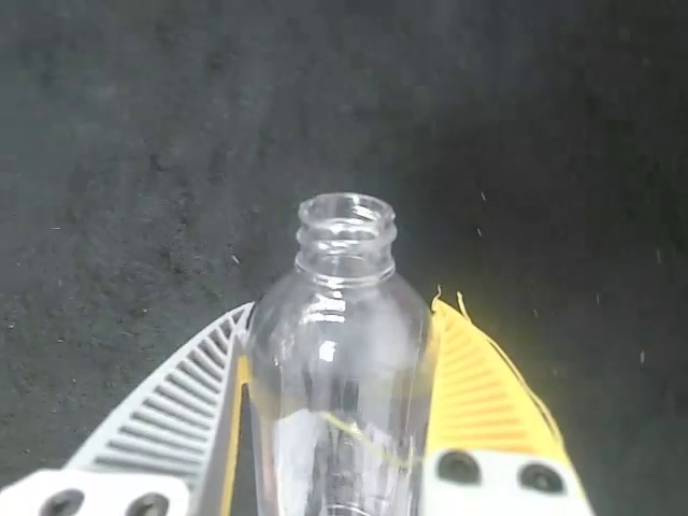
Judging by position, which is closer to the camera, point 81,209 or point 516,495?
point 516,495

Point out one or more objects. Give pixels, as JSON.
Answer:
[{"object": "uncapped bottle", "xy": [342, 409]}]

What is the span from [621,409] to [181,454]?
166 millimetres

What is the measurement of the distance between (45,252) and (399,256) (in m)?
0.13

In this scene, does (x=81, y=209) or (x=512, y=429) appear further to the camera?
(x=81, y=209)

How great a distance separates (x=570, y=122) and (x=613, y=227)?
1.51 inches

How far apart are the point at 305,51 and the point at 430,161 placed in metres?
0.05

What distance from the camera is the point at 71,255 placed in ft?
0.59

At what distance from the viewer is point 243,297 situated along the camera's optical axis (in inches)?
7.08

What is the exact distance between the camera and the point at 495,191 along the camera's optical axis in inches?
6.40

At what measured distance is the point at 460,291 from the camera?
0.17 metres

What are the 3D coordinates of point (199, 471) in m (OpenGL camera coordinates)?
(-0.022, -0.036, -0.081)

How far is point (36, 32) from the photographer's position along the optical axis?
0.16 meters

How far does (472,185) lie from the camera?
0.16 meters

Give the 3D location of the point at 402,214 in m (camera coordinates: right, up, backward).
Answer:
(0.024, 0.013, -0.167)

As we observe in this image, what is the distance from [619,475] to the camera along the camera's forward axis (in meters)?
0.19

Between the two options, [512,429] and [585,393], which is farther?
[585,393]

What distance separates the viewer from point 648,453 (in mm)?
185
